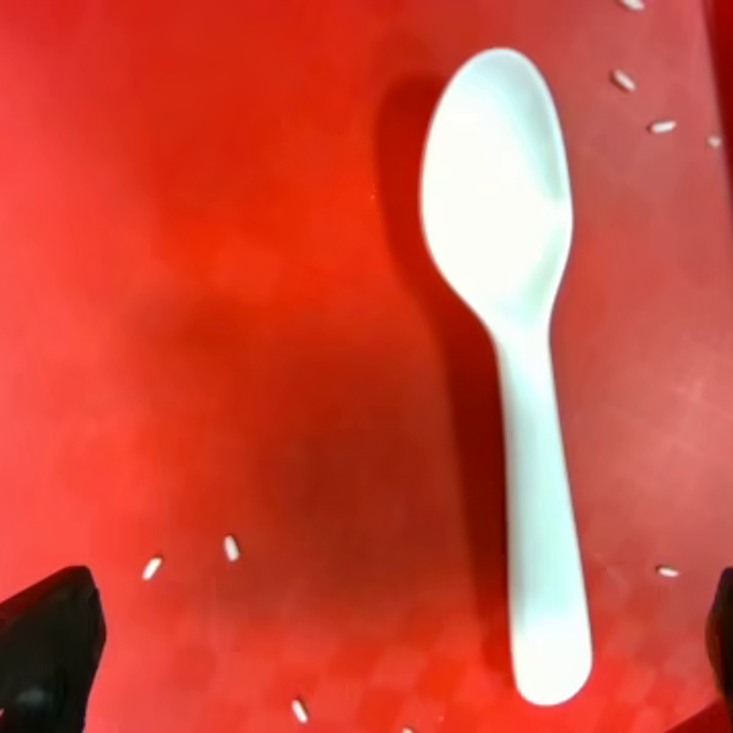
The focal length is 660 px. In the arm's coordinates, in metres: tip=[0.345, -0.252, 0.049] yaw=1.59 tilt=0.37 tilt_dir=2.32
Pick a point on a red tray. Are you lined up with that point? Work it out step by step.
Red tray: at (123, 345)
Where the gripper would land: (337, 469)
Offset right in the picture ≈ -0.042 m
Offset up in the picture ≈ 0.030 m
Picture right, in the arm's axes = (cos(yaw), sin(yaw)) = (cos(1.59), sin(1.59)) = (-0.019, 1.000)
Picture up, in the arm's axes = (-sin(yaw), cos(yaw)) = (-1.000, -0.019)
Move = offset right · picture right + offset up · picture up = -0.042 · (-0.019, 1.000) + 0.030 · (-1.000, -0.019) = (-0.029, -0.043) m
Goal = tip + move = (0.345, -0.252) + (-0.029, -0.043) = (0.316, -0.295) m
Length of the move = √((-0.029)² + (-0.043)²) = 0.052 m
Lined up (within 0.02 m)? 0.052 ≥ 0.02, so no
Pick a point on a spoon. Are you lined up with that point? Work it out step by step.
Spoon: at (495, 180)
Where the gripper would land: (337, 469)
Offset right in the picture ≈ 0.031 m
Offset up in the picture ≈ 0.062 m
Picture right, in the arm's axes = (cos(yaw), sin(yaw)) = (cos(1.59), sin(1.59)) = (-0.019, 1.000)
Picture up, in the arm's axes = (-sin(yaw), cos(yaw)) = (-1.000, -0.019)
Move = offset right · picture right + offset up · picture up = 0.031 · (-0.019, 1.000) + 0.062 · (-1.000, -0.019) = (-0.063, 0.030) m
Goal = tip + move = (0.345, -0.252) + (-0.063, 0.030) = (0.282, -0.222) m
Length of the move = √((-0.063)² + 0.030²) = 0.070 m
Lined up (within 0.02 m)? 0.070 ≥ 0.02, so no
